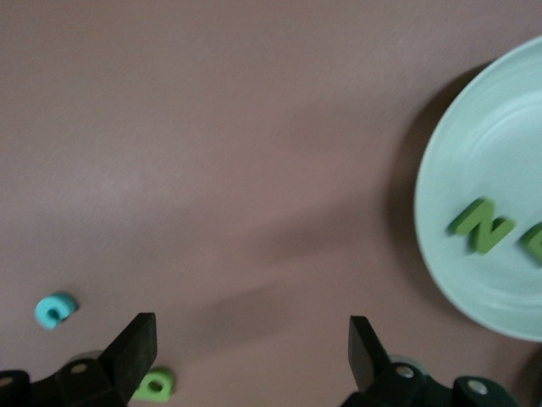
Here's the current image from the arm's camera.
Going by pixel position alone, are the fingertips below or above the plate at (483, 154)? below
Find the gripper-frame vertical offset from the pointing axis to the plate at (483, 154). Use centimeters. 9.2 up
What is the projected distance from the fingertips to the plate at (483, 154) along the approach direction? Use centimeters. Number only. 6.5
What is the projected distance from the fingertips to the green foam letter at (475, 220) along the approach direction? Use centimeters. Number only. 6.4
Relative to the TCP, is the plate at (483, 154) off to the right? yes
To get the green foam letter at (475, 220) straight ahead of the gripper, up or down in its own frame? up
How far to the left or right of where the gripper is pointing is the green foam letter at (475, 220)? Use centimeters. 14.9 to the right
